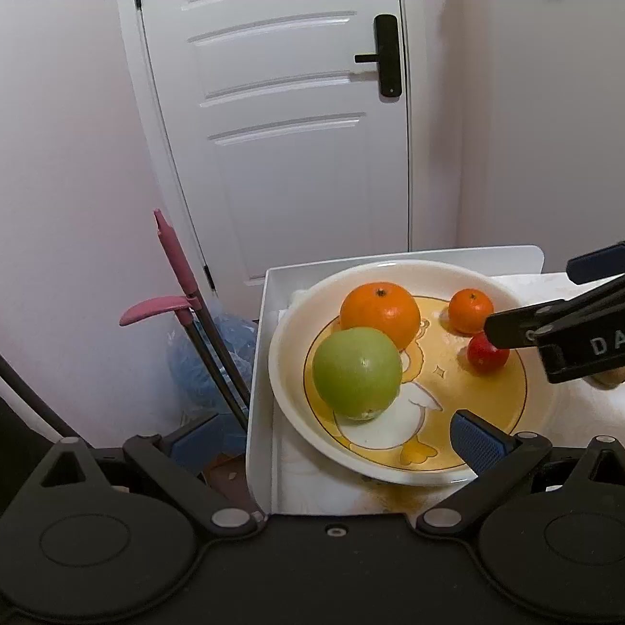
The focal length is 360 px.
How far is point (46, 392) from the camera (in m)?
0.483
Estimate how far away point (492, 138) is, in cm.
83.9
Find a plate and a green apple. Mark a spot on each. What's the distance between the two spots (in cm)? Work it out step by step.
Plate: at (404, 445), depth ≈ 21.1 cm
Green apple: at (356, 365), depth ≈ 19.9 cm
Gap across the image ≈ 6.0 cm
Depth gap = 21.1 - 19.9 = 1.2 cm
Distance = √(gap across the image² + depth gap²) = √(6.0² + 1.2²) = 6.1 cm
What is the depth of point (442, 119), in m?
0.973
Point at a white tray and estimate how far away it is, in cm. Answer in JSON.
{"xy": [292, 478], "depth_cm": 19.9}
